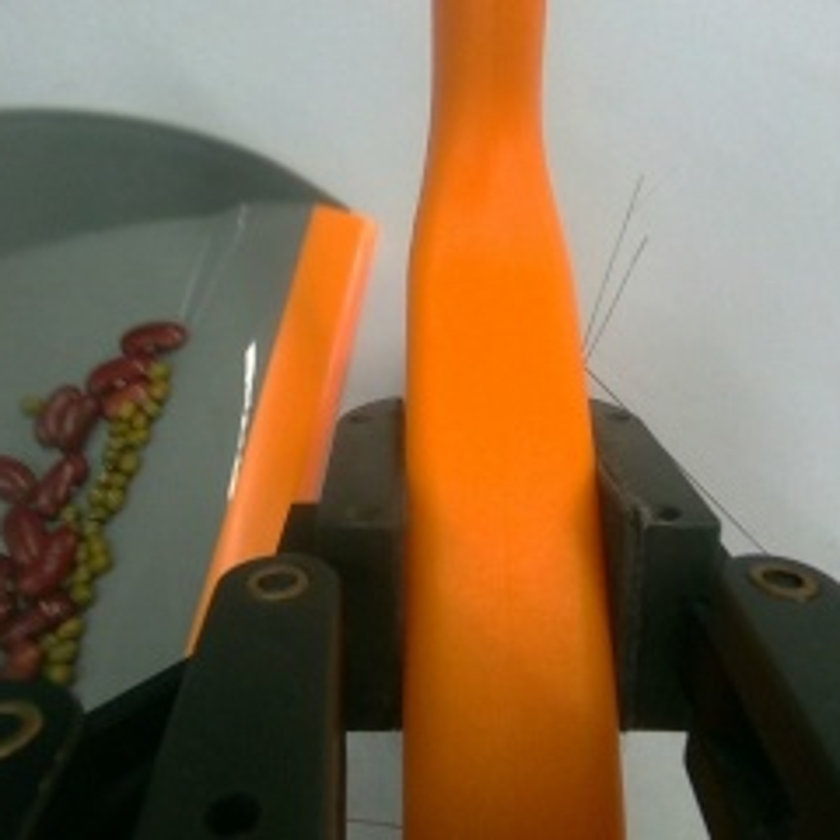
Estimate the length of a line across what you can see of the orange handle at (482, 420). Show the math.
Physical size: about 2.1 cm
Edge pixels: (408, 423), (587, 417)
Size in the image = sqrt((587 - 408)^2 + (423 - 417)^2) = 179 px
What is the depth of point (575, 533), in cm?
8.4
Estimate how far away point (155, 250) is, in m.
0.201
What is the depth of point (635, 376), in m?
0.178
